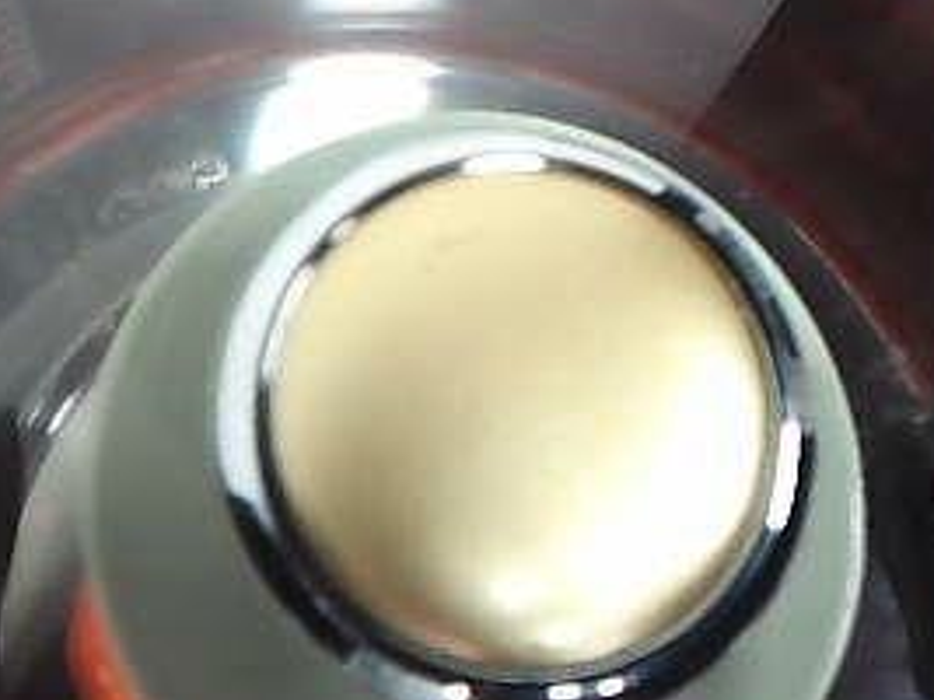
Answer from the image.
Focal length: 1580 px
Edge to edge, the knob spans 3.7 cm.
